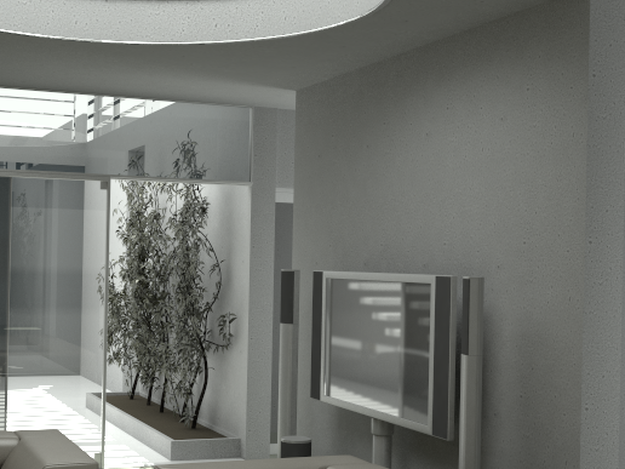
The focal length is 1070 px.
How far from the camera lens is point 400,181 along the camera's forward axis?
6.03 metres

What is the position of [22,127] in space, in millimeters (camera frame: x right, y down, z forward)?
(-2037, -748, 7497)

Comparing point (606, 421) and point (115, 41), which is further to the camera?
point (115, 41)

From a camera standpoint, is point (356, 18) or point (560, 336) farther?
point (356, 18)

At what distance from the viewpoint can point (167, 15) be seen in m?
5.87

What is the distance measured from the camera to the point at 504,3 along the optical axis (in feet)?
16.0

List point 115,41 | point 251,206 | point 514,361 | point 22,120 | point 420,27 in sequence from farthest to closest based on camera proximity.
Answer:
1. point 251,206
2. point 22,120
3. point 115,41
4. point 420,27
5. point 514,361

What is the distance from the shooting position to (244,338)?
8241 millimetres

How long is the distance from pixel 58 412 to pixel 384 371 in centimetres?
292

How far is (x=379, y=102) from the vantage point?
629 cm

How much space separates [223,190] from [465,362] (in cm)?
440

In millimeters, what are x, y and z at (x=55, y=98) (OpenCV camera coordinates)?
(-1828, -963, 7595)

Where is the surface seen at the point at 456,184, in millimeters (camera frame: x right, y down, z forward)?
(727, -251, 5489)

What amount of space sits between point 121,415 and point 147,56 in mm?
4165

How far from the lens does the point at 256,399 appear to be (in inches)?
322

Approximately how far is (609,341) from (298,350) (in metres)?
3.02

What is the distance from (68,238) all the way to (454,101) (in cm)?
328

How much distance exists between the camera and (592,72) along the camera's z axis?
15.0ft

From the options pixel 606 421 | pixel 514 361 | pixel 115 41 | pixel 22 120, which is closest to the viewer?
pixel 606 421

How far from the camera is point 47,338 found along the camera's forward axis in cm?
751

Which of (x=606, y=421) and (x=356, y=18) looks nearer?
(x=606, y=421)

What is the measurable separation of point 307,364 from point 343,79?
1.88 m

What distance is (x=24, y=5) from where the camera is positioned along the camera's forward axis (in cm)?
567
